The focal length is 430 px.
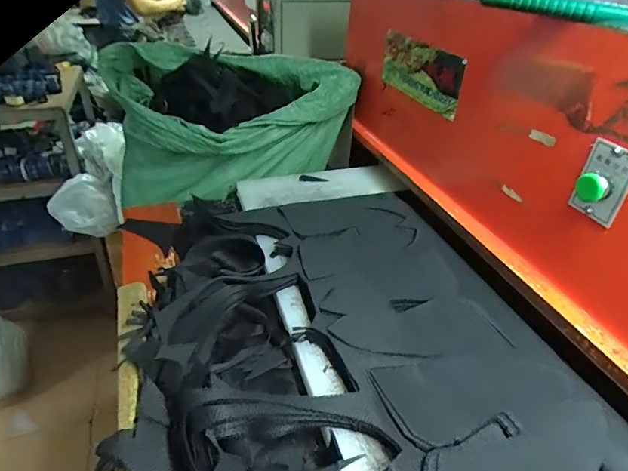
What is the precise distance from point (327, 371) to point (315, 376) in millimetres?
18

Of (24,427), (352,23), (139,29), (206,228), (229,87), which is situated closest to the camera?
(206,228)

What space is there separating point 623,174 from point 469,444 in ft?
1.15

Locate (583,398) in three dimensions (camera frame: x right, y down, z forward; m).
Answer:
(0.337, 0.204, 0.534)

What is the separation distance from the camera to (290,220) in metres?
0.85

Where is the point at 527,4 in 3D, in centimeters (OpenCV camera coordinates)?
(26.2, -28.3, 52.0)

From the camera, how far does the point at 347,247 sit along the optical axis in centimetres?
76.1

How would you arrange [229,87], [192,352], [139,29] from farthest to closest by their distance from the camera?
[139,29] → [229,87] → [192,352]

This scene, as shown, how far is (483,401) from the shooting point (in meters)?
0.53

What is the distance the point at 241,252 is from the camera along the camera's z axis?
2.506 feet

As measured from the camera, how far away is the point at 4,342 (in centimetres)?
150.3

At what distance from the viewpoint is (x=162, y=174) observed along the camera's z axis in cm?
101.6

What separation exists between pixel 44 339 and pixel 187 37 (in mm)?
1355

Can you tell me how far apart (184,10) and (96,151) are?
31.90 inches

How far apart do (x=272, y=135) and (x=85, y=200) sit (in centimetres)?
76.8

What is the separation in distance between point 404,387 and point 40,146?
1503 mm

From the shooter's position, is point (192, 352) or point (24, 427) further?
point (24, 427)

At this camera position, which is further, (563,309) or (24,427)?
(24,427)

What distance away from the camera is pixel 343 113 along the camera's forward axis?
40.78 inches

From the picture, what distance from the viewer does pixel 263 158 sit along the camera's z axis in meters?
1.03

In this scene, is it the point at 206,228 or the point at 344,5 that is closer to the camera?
the point at 206,228

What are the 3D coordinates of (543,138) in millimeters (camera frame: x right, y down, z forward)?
(310, -131, 576)

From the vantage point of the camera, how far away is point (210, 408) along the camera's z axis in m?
0.45
